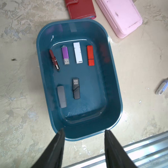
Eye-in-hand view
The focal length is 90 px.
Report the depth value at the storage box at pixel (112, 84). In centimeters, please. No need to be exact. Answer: approx. 24 centimeters
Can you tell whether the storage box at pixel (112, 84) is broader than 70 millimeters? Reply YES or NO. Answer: YES
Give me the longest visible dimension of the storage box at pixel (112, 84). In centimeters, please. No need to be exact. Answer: approx. 24 centimeters
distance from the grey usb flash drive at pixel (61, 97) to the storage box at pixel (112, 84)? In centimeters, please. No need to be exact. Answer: approx. 14 centimeters
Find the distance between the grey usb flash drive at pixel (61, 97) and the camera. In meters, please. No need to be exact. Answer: approx. 0.25 meters
